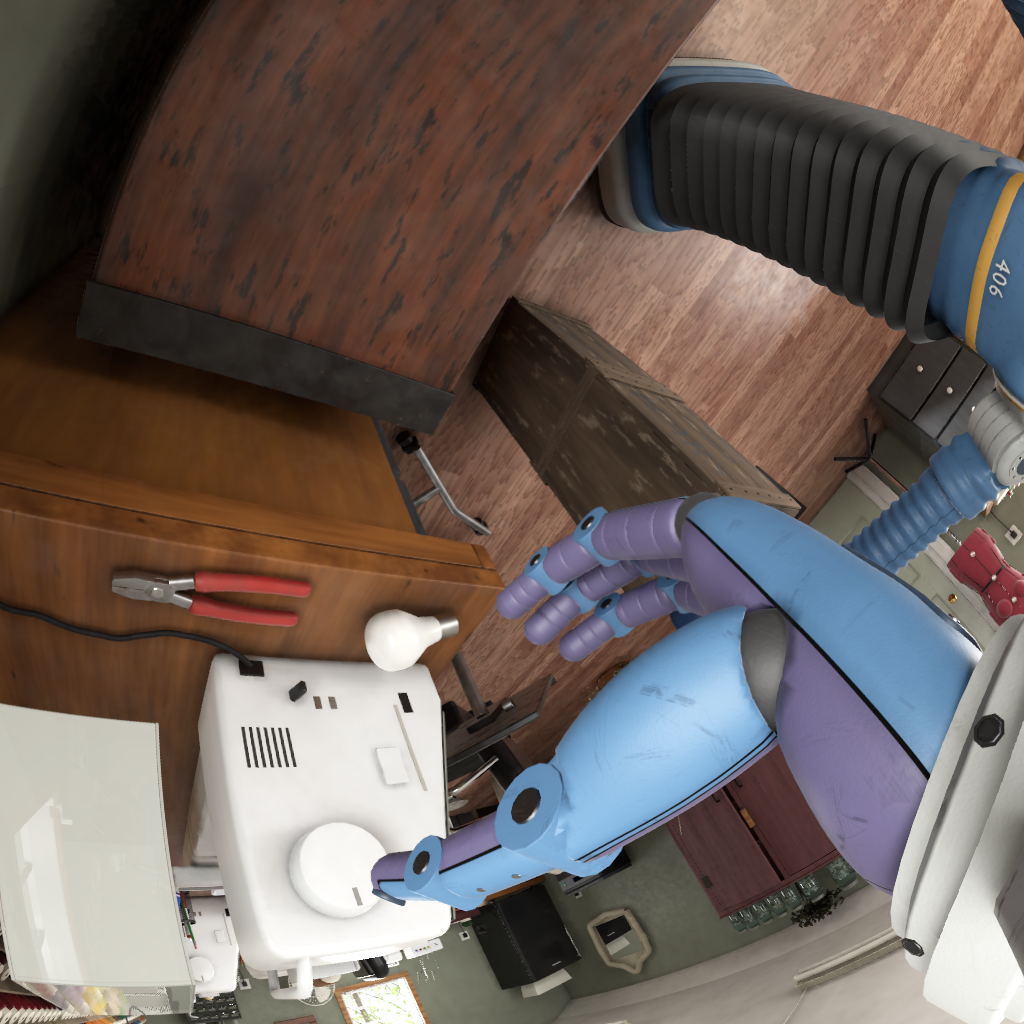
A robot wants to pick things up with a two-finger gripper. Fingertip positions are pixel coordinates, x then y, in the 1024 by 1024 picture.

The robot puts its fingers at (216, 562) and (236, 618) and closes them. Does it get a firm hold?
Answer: Yes

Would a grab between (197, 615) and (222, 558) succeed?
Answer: Yes

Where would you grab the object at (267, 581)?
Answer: [[195, 618], [206, 553]]

